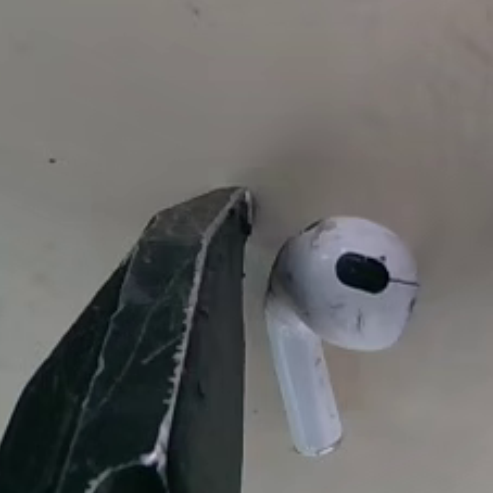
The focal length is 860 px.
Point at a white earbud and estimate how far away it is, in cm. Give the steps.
Pixel: (344, 283)
Edges: (282, 395), (379, 225)
Span in pixels = √((379 - 282)² + (395 - 225)²) = 196 px
Physical span ≈ 2.4 cm
Depth = focal length × physical span / span in pixels = 860 × 2.4 / 196 = 10.5 cm
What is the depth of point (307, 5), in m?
0.095
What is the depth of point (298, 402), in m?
0.102
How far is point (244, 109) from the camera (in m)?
0.097
